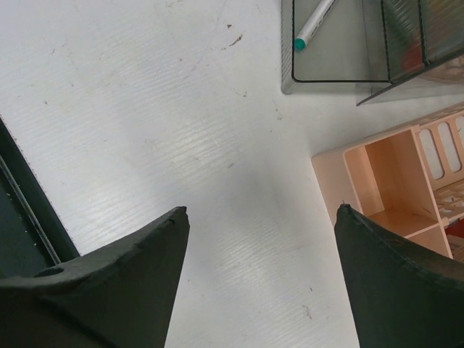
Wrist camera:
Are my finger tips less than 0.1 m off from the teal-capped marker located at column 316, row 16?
no
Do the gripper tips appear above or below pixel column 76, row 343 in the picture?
above
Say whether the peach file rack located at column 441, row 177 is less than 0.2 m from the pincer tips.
no
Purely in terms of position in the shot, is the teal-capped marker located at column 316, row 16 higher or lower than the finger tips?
higher
